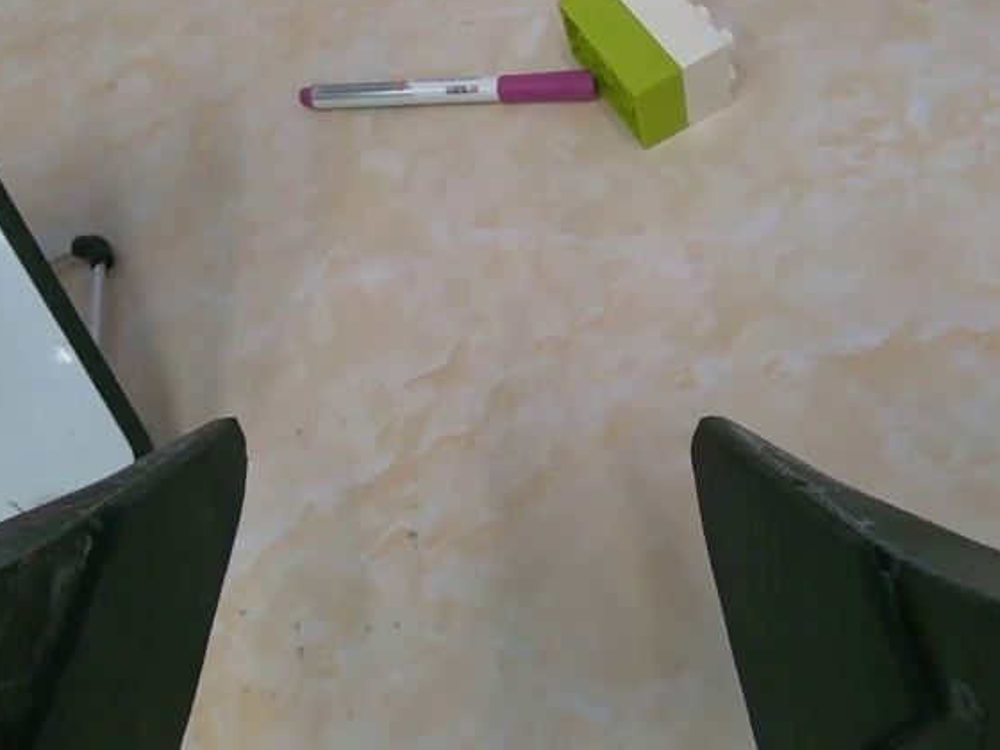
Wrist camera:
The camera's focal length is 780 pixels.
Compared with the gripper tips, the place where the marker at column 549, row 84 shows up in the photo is higher.
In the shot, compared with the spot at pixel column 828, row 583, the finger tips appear higher.
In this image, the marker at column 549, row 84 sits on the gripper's right.
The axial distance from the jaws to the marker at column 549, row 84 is 20 centimetres.
